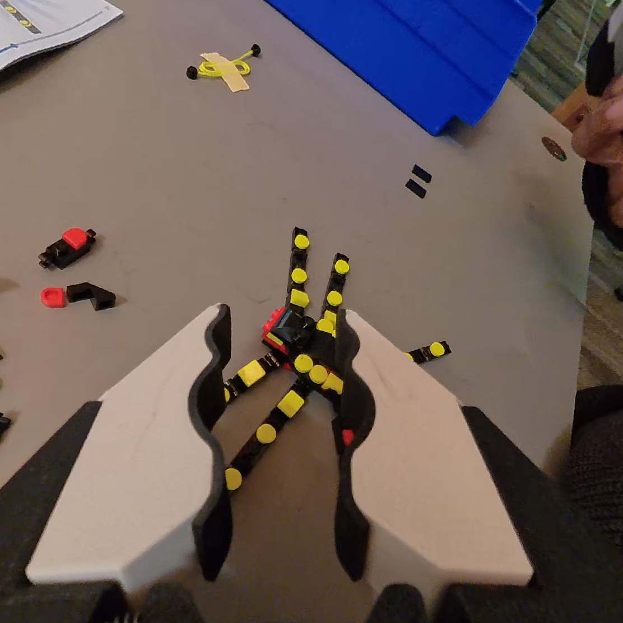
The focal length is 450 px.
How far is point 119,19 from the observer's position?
0.291m

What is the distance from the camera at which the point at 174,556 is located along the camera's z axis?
0.203 ft

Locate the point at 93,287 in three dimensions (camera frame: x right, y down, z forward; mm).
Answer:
(-88, -9, 179)

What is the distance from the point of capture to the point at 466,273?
319mm

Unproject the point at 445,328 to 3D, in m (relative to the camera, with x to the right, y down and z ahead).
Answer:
(0.081, 0.012, 0.279)

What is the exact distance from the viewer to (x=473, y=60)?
351mm

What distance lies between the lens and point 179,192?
0.239 m

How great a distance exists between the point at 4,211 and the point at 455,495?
0.204m

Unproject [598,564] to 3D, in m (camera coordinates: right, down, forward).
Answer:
(0.041, 0.036, 0.063)

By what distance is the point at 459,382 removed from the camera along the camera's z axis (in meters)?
0.259

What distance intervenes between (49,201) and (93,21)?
0.143m

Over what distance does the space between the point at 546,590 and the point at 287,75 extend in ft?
1.174

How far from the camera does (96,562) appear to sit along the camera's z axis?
59 millimetres

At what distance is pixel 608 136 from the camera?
0.287 meters

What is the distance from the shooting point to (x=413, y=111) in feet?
1.292
